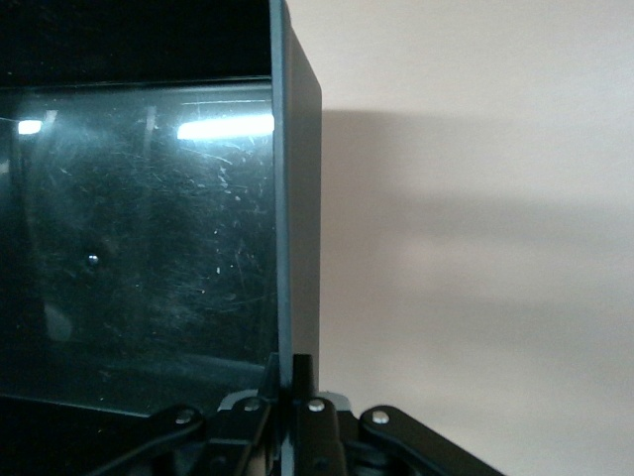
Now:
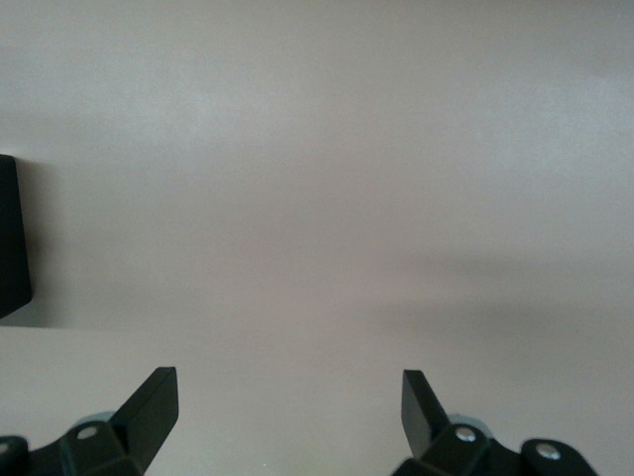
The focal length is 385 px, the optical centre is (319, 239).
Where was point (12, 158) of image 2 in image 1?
out of view
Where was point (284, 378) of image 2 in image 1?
out of view
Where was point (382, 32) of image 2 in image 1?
out of view
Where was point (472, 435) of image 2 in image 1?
on the gripper
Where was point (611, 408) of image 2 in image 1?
out of view
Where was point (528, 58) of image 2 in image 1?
out of view
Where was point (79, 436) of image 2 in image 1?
on the gripper
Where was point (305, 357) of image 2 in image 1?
out of view
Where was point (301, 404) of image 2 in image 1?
out of view
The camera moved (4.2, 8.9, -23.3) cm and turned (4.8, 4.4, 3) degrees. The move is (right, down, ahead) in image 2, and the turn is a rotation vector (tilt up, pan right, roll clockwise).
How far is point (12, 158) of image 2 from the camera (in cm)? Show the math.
Match in image 1: out of view, so can't triangulate
Depth ≈ 53.3 cm
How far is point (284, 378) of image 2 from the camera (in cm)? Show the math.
Match in image 1: out of view, so can't triangulate
Depth ≈ 58.8 cm
